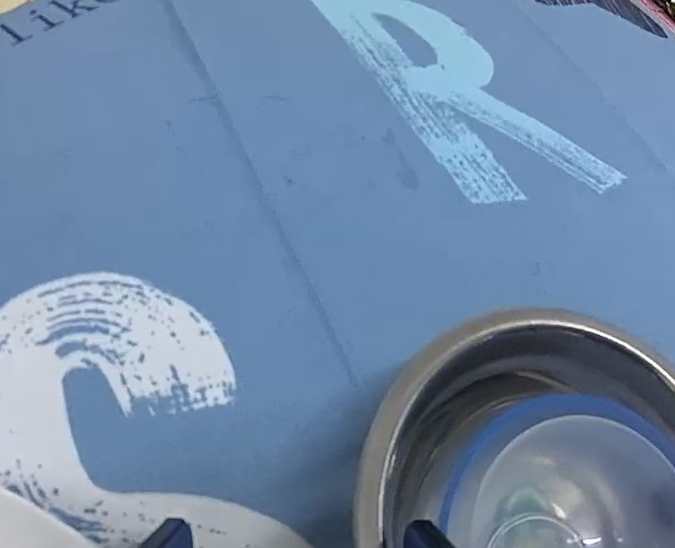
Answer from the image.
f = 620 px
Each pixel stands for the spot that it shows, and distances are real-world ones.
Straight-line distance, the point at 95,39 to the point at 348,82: one hundred fifty millimetres.
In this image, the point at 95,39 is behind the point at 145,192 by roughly sixty-seven millimetres.
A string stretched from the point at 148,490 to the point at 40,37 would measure two hundred eighty-four millimetres.
